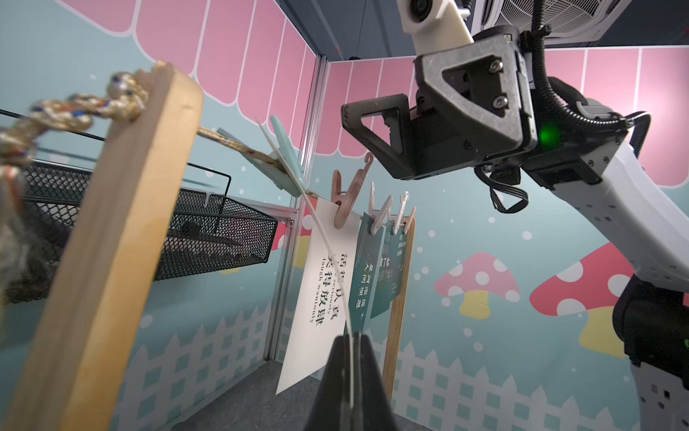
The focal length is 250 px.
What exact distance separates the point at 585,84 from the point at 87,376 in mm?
894

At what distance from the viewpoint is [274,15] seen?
642mm

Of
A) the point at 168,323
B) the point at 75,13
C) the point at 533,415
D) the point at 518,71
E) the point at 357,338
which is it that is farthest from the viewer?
the point at 533,415

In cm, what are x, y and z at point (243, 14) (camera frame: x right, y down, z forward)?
(-23.0, -42.7, 55.6)

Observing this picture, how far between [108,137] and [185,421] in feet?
2.13

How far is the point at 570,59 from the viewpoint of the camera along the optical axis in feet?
1.95

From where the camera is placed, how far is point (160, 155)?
0.249ft

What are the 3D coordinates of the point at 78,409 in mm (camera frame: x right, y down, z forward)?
(-69, 47, 67)

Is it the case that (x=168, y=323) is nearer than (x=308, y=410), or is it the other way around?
(x=168, y=323)

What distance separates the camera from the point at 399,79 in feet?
2.44

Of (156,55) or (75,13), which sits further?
(156,55)

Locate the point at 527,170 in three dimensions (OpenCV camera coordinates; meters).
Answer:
(0.172, -0.039, 0.228)

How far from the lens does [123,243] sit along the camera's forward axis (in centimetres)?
7.1

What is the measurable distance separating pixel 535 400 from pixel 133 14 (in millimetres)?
1054

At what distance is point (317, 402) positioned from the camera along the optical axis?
0.07m

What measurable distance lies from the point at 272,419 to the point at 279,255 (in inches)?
15.77

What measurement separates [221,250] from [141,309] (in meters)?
0.33

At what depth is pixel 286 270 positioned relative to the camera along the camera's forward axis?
2.707 feet

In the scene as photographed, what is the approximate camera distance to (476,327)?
2.081 feet

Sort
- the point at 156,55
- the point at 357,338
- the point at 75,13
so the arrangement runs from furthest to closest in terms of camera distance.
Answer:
the point at 156,55
the point at 75,13
the point at 357,338

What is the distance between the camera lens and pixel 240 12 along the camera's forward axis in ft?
1.81

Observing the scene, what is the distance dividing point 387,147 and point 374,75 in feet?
2.32
